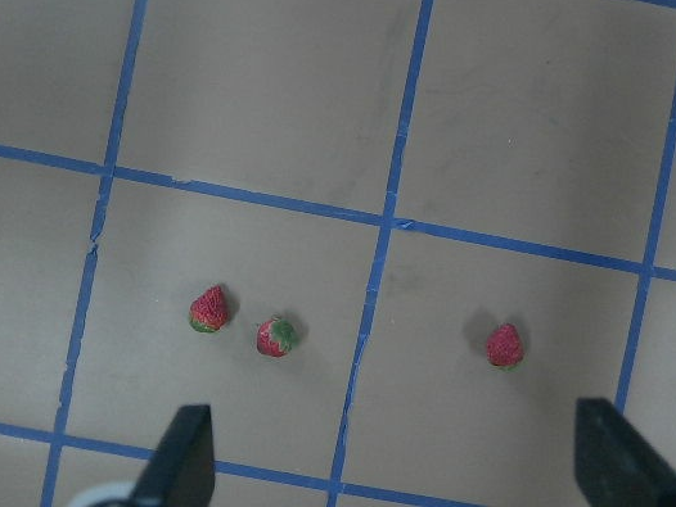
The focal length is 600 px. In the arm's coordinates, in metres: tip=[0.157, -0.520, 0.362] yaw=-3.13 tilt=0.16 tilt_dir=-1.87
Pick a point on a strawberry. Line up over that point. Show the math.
Strawberry: pixel (207, 313)
Going straight down, the gripper lands at: (344, 286)
Gap right in the picture ≈ -0.116 m
Gap up in the picture ≈ -0.018 m
Picture right, in the arm's axes = (cos(yaw), sin(yaw)) = (cos(-3.13), sin(-3.13)) = (-1.000, -0.012)
Picture up, in the arm's axes = (-sin(yaw), cos(yaw)) = (0.012, -1.000)
Move = gap right · picture right + gap up · picture up = -0.116 · (-1.000, -0.012) + (-0.018) · (0.012, -1.000) = (0.116, 0.019) m
New position = tip + move = (0.157, -0.520) + (0.116, 0.019) = (0.273, -0.501) m
Distance to move = √(0.116² + 0.019²) = 0.118 m
Lined up before moving (within 0.02 m)? 0.118 ≥ 0.02, so no
